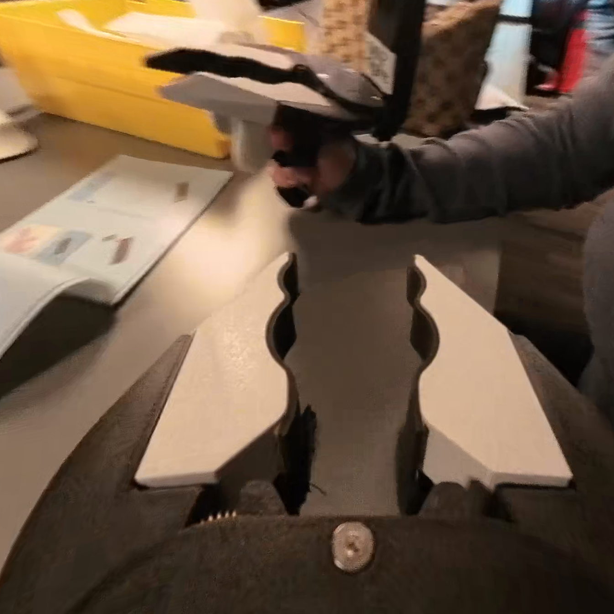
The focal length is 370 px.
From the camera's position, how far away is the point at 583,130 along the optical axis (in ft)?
0.947

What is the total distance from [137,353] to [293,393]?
0.632 feet

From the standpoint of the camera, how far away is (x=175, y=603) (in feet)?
0.159

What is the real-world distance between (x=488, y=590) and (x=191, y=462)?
5.0 centimetres

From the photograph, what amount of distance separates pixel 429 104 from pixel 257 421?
55.7cm

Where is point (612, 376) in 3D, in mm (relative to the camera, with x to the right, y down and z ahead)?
(199, 45, 213)

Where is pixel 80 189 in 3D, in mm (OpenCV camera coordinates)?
(-206, -111, 374)

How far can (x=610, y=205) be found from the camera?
0.773 ft

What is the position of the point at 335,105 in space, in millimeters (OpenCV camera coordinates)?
(21, -139, 248)

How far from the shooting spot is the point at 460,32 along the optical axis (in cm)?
45.3

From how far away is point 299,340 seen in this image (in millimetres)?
249

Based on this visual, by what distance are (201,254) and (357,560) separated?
28.3cm

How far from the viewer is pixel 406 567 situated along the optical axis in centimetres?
4.8

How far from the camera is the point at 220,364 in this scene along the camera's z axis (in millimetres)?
89

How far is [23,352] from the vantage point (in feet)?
0.813

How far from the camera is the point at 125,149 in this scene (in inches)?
17.11
